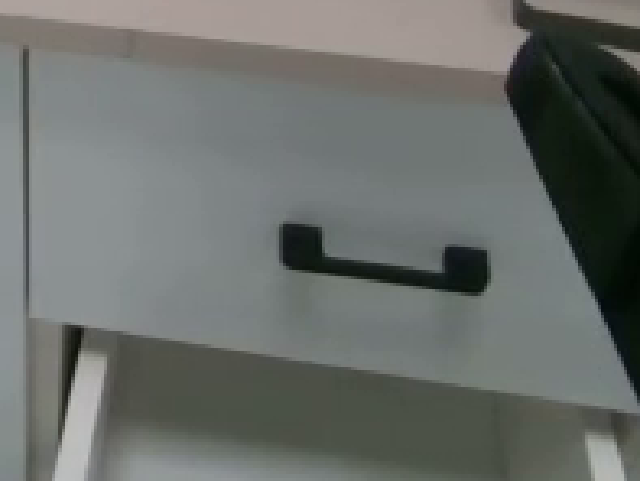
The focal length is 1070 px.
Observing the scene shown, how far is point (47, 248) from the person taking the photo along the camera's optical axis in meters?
0.570

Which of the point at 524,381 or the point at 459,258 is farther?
the point at 524,381

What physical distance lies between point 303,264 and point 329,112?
8.6 cm

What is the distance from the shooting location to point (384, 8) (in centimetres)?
49.0

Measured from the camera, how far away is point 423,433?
82.9 centimetres

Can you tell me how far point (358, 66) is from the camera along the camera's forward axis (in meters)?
0.465

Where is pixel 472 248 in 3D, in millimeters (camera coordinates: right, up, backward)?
(71, -3, -570)

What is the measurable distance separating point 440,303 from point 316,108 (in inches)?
5.92

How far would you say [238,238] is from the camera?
0.564 meters

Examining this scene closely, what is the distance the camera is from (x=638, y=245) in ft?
0.381

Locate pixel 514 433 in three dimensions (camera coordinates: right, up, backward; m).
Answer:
(0.125, -0.131, -0.805)

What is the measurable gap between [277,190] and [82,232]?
10.8cm

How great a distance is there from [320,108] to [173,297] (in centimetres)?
15.7

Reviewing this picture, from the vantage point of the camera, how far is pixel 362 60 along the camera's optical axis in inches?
18.23

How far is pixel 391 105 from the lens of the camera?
500mm

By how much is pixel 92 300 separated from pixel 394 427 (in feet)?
0.996

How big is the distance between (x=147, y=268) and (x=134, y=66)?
13.9 cm

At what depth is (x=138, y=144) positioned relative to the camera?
0.515 meters

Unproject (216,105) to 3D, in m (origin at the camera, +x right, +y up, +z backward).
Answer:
(-0.049, 0.062, -0.498)

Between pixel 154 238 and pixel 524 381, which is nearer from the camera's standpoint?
pixel 154 238
